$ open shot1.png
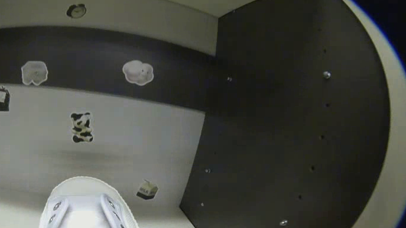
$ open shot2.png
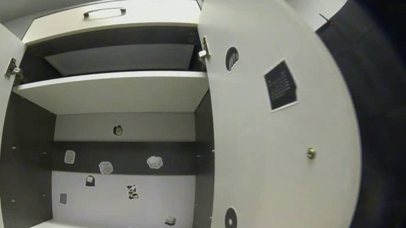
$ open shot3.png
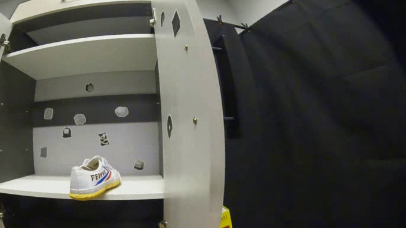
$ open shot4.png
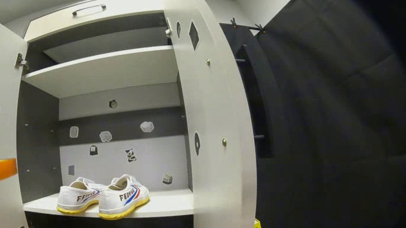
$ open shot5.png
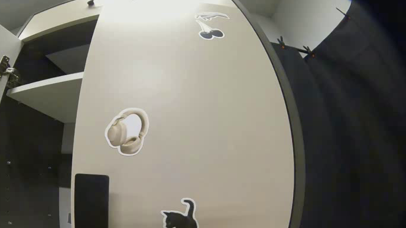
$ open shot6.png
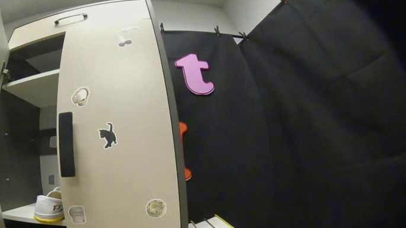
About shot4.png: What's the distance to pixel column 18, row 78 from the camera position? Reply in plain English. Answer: The depth is 0.350 meters.
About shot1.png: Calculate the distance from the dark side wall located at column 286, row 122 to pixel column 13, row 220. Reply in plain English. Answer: Somewhere around 0.368 meters.
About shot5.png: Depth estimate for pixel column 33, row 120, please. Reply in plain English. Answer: Roughly 0.325 meters.
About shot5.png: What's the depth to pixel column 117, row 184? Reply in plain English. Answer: Its depth is about 0.161 meters.
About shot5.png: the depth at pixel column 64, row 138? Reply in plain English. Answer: 0.456 meters or so.
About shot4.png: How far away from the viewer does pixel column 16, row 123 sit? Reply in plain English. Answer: About 0.333 meters from the camera.
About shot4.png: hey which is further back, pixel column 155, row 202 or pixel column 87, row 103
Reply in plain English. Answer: Pixel column 87, row 103 is farther.
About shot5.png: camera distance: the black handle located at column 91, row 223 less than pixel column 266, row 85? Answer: Yes.
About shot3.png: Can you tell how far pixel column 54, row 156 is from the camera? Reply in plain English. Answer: 0.511 meters.
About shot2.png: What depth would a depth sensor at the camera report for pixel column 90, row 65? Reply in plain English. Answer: About 0.534 meters.
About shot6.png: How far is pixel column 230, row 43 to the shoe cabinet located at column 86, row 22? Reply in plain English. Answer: It's about 0.886 meters.
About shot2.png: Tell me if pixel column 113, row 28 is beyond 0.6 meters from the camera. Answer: No.
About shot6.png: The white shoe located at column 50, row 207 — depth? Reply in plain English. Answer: Roughly 0.279 meters.
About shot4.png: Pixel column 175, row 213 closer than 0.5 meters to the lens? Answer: Yes.
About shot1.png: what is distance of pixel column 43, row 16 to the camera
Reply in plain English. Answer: Roughly 0.185 meters from the viewpoint.
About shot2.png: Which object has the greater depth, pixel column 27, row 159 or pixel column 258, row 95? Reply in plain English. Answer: Pixel column 27, row 159, it's more distant.
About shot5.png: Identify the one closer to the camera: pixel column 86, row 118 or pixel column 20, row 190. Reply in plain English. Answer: Pixel column 86, row 118 is the nearer one.
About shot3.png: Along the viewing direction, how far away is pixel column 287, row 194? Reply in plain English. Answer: Somewhere near 0.792 meters.
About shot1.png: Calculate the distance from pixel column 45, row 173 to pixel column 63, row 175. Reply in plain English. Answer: I get 0.031 meters.
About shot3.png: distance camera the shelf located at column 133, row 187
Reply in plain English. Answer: It's about 0.412 meters away.
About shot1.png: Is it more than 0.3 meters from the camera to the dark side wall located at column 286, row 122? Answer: No.
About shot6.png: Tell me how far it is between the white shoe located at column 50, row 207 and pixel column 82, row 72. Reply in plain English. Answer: The distance is about 0.397 meters.
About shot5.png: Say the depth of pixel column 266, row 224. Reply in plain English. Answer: It's roughly 0.169 meters from the lens.
